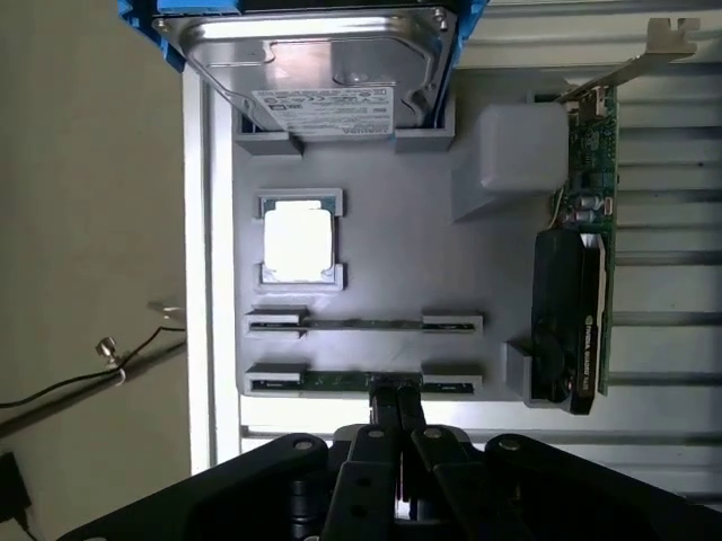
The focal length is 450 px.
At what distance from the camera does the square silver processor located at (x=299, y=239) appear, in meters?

0.276 meters

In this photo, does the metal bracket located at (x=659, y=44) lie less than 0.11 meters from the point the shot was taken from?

no

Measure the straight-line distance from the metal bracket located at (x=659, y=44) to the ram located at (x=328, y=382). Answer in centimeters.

23.0 centimeters

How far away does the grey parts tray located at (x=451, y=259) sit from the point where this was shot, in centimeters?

28.2 centimeters

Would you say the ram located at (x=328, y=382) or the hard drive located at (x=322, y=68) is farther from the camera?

the ram

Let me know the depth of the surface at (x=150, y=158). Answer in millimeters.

1203 millimeters

